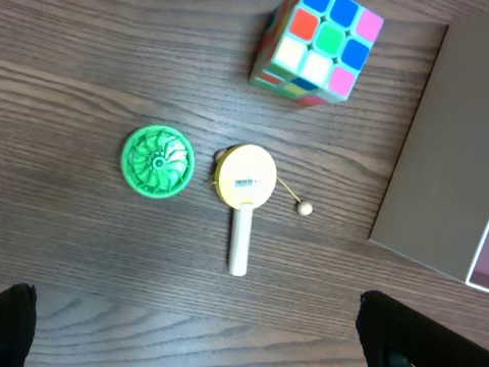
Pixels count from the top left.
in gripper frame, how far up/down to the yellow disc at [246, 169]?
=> You'd move 2.7 centimeters down.
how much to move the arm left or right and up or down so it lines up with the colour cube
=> Correction is 7.5 centimeters right and 6.6 centimeters up.
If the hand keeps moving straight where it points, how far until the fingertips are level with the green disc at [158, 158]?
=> 14.4 centimeters from the fingertips.
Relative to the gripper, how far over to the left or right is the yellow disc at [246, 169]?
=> Something like 3.5 centimeters right.
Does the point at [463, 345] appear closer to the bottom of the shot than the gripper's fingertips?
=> Yes.
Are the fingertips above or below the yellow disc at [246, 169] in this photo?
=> The fingertips appear below the yellow disc at [246, 169] in the photo.
